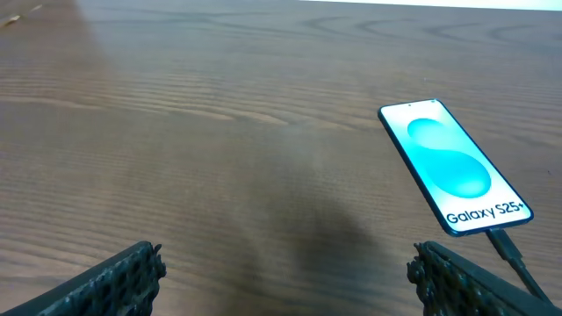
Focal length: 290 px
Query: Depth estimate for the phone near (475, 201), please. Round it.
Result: 9 inches.
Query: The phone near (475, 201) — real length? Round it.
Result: 6 inches.
